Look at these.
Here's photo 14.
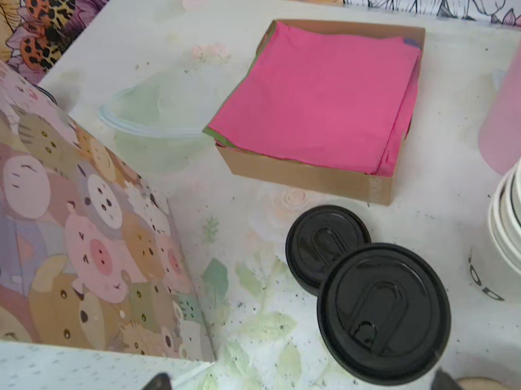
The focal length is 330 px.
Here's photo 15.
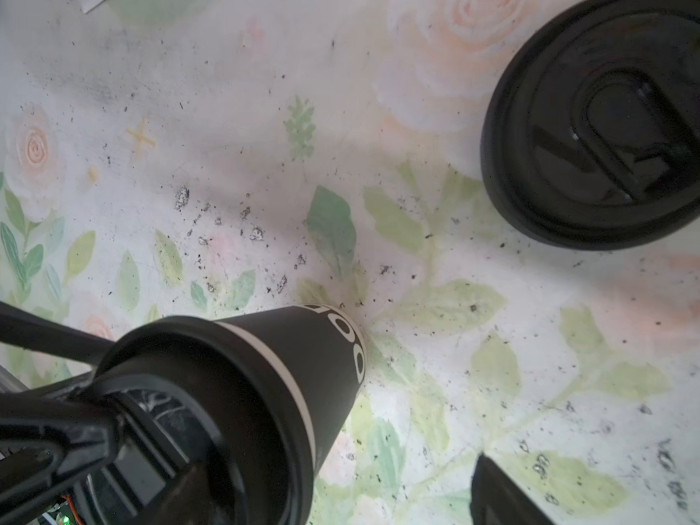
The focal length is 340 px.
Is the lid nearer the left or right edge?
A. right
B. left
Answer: A.
